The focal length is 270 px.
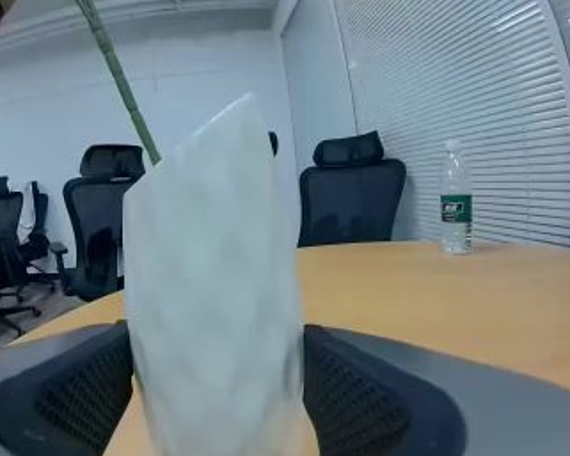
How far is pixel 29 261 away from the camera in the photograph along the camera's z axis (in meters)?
1.948

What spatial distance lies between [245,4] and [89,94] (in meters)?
1.918

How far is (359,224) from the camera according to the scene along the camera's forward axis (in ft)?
4.084

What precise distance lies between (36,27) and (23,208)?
198.5 centimetres

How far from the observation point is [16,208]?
4.346 feet

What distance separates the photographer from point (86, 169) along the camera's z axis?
1014 mm

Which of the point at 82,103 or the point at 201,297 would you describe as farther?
the point at 82,103

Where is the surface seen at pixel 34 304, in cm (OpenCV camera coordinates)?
(-209.3, 75.9, 167.4)

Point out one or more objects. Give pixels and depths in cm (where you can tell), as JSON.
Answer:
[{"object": "white vase", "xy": [212, 323], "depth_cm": 8.1}, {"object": "thin stem", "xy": [118, 75]}]

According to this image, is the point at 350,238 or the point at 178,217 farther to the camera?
the point at 350,238

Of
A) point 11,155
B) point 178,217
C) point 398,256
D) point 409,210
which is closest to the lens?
point 178,217

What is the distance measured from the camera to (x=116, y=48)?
2116mm

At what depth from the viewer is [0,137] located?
1869mm

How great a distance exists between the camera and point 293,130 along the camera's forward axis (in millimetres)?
2517

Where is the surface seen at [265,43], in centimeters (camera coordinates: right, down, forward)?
(-12.2, -196.7, 249.9)

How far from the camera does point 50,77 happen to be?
1949mm

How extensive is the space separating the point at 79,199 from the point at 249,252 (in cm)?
130.0

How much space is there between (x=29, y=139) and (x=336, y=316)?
3440mm
